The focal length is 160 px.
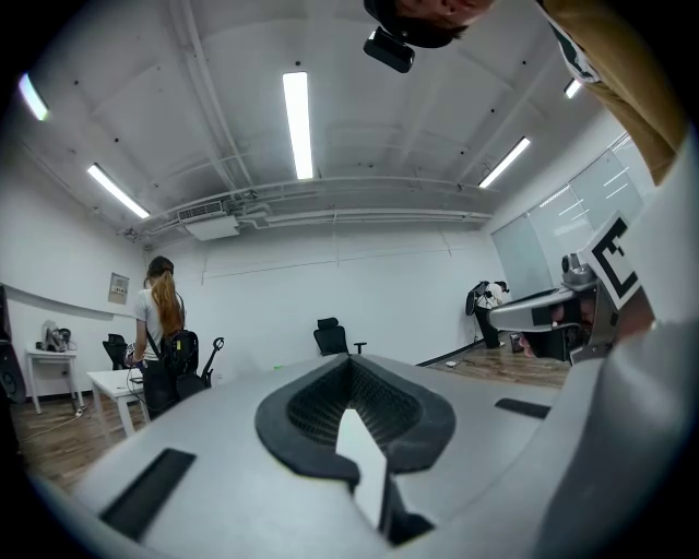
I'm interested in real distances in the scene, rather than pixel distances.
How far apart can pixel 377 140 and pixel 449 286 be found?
3047 mm

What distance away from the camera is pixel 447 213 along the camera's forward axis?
2.917 m

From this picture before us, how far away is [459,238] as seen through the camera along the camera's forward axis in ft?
11.388

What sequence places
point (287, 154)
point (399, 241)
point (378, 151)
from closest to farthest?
point (287, 154), point (378, 151), point (399, 241)

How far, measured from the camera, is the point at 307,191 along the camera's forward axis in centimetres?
256.6

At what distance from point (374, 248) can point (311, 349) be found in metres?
2.107

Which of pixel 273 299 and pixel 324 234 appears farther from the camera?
pixel 324 234

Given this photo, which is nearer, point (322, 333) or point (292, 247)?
point (322, 333)

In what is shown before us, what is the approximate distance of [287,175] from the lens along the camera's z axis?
97.66 inches

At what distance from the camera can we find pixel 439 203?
3352 mm

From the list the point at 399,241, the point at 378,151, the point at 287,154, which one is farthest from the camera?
the point at 399,241

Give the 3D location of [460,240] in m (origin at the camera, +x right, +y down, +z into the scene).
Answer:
(2.676, -0.847, 3.454)

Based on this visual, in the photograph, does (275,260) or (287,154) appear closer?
(287,154)

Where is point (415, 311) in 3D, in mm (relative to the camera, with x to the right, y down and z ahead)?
(1229, 652, 2851)

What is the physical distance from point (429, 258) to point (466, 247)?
1.231 metres

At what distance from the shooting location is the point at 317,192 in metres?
2.600

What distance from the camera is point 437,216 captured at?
301.1cm

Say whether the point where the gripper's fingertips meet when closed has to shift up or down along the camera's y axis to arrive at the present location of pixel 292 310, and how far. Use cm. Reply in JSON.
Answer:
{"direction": "down", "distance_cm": 51.4}

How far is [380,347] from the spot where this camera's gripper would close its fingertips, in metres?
2.811

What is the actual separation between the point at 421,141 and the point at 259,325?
4.245 meters

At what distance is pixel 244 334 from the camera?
2369mm

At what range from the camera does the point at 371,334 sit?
2.657 meters

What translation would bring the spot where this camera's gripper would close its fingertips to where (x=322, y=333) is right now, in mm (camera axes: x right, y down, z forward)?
(-389, 808, 2262)

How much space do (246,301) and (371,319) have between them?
215.5 centimetres

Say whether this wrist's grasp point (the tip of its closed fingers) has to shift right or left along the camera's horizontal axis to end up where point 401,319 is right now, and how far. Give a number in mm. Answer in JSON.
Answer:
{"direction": "right", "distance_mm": 930}

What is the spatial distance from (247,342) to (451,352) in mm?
3694

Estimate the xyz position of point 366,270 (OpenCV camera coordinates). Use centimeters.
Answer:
(32.6, -10.6, 294.1)
